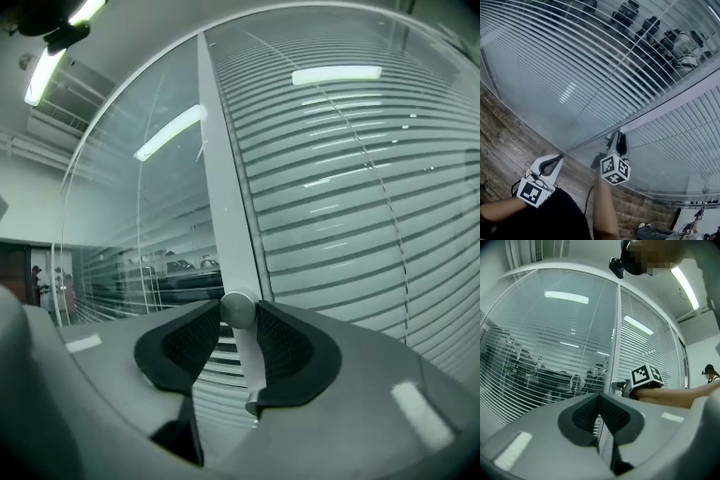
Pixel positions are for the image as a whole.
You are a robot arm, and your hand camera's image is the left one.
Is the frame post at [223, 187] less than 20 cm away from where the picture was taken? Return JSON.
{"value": true}

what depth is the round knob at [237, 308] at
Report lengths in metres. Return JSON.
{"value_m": 0.116}

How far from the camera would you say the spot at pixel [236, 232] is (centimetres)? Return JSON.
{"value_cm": 12.2}

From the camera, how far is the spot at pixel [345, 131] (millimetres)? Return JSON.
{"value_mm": 112}

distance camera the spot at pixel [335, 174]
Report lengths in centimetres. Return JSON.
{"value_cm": 11.9}

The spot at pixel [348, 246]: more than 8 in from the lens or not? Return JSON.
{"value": false}

